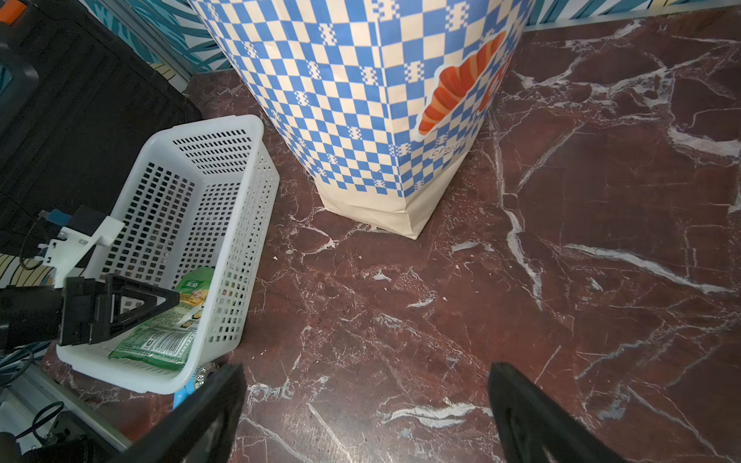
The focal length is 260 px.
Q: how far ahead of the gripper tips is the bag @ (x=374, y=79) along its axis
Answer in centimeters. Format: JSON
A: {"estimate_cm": 12.8}
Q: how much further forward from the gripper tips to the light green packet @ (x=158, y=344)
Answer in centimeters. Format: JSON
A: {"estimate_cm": 17.0}
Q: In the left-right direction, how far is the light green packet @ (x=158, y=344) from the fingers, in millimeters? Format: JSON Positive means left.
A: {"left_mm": 265}
